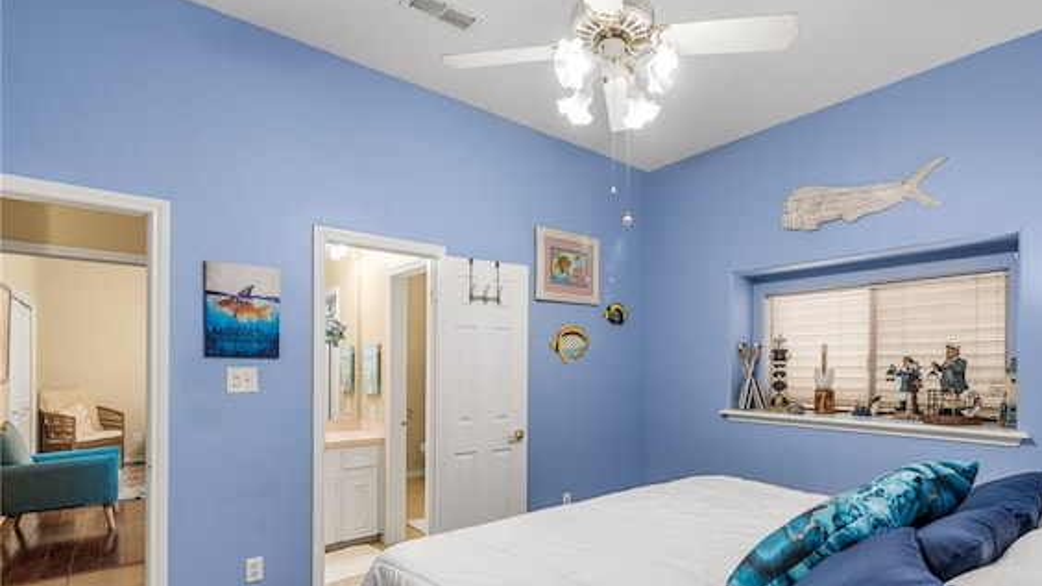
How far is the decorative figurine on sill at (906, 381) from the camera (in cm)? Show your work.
Opposite edges: (908, 355), (908, 413)
Physical size ≈ 35.7 cm
Size in the image = 413 - 355 = 58 px
Focal length ≈ 540 px
Depth = focal length × physical size / size in the image = 540 × 35.7 / 58 = 332.4 cm
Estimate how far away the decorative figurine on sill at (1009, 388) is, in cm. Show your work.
Opposite edges: (1010, 357), (1008, 427)
Physical size ≈ 36.9 cm
Size in the image = √((1010 - 1008)² + (427 - 357)²) = 70 px
Depth = focal length × physical size / size in the image = 540 × 36.9 / 70 = 284.7 cm
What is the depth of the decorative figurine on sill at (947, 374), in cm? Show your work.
Opposite edges: (948, 343), (952, 413)
Physical size ≈ 40.3 cm
Size in the image = √((952 - 948)² + (413 - 343)²) = 70 px
Depth = focal length × physical size / size in the image = 540 × 40.3 / 70 = 310.9 cm
